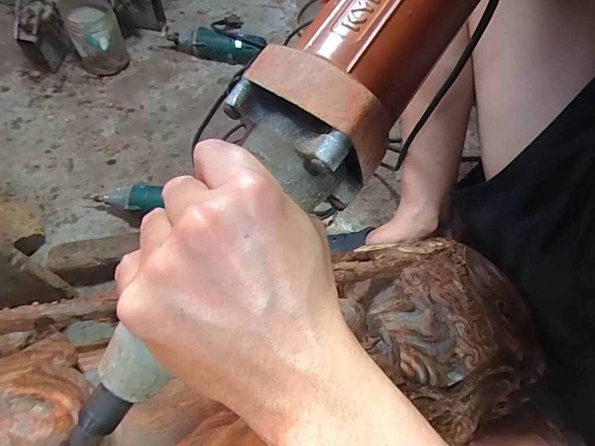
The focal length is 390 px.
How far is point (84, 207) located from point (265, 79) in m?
0.602

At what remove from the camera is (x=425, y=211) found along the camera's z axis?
0.510m

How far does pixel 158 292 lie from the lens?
136 mm

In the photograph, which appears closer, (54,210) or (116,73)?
(54,210)

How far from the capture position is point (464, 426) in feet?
1.023

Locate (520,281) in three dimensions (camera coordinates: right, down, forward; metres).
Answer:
(0.244, 0.064, 0.420)

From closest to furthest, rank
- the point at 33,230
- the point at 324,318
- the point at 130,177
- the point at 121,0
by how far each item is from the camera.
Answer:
1. the point at 324,318
2. the point at 33,230
3. the point at 130,177
4. the point at 121,0

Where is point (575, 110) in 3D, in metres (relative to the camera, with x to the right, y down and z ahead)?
(0.268, -0.108, 0.369)

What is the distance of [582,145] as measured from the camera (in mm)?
372

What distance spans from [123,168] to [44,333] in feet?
1.731

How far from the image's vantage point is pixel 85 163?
711 mm

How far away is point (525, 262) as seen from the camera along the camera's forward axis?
1.354 feet

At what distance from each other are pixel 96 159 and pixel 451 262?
63.6 centimetres

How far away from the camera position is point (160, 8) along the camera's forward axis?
0.923 metres

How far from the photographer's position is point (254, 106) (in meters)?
0.172

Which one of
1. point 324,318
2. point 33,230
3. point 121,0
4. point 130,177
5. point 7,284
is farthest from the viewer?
point 121,0

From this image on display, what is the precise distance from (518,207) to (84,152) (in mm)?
718

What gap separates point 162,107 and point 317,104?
708mm

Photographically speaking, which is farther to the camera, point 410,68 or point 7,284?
point 7,284

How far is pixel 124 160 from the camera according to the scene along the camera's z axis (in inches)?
28.21

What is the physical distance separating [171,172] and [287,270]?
608 millimetres

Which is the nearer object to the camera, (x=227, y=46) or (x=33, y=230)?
(x=33, y=230)

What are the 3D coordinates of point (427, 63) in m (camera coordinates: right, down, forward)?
(0.063, -0.078, 0.187)
